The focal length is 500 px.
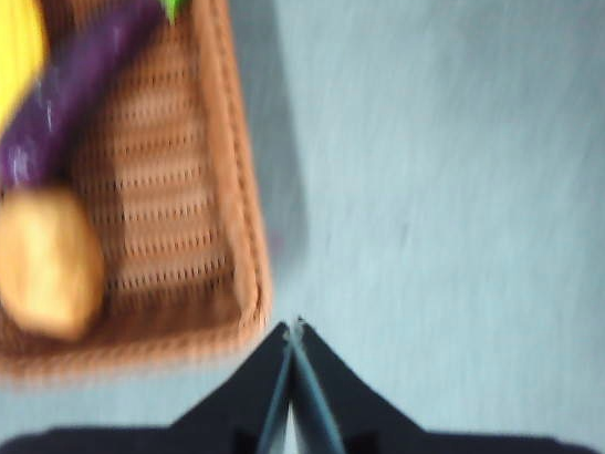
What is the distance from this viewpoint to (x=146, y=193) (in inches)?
13.55

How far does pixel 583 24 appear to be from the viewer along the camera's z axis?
12.98 inches

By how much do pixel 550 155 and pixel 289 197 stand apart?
0.176 m

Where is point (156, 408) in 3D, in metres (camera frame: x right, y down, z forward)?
(-0.106, 0.132, 0.362)

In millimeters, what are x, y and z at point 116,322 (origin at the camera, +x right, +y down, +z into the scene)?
(-122, 63, 327)

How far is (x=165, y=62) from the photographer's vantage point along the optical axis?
0.341 metres

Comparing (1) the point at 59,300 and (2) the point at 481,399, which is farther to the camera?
(2) the point at 481,399

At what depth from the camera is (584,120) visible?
0.332 meters

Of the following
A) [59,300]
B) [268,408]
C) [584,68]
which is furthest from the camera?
[584,68]

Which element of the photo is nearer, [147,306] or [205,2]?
[205,2]

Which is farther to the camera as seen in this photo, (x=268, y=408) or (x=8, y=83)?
(x=8, y=83)

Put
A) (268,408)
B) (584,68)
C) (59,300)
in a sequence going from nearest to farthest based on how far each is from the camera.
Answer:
(268,408), (59,300), (584,68)

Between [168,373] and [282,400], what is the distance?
0.934 feet

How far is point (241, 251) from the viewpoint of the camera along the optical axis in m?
0.288

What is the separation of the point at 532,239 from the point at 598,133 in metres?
0.081

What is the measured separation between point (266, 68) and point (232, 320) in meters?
0.174

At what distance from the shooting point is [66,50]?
0.943 ft

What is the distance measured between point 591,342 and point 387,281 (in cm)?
14.0

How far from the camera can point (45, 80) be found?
0.924ft

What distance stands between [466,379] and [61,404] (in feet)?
0.963

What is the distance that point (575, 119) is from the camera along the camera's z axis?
332mm

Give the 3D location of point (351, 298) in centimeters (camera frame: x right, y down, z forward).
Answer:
(3.4, 5.0, 34.9)

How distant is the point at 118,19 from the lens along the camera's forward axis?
294 mm
